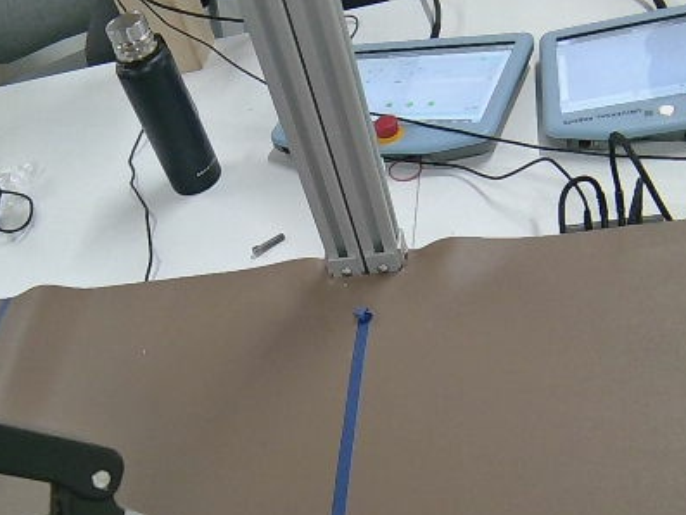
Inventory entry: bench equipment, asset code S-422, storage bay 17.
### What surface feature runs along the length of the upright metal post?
Straight lengthwise grooves

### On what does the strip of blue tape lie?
The strip of blue tape lies on the brown sheet.

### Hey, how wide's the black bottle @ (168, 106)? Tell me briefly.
The real width of the black bottle @ (168, 106) is roughly 6.8 centimeters.

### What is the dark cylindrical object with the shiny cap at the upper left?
It is a bottle.

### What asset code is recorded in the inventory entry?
The recorded asset code is S-422.

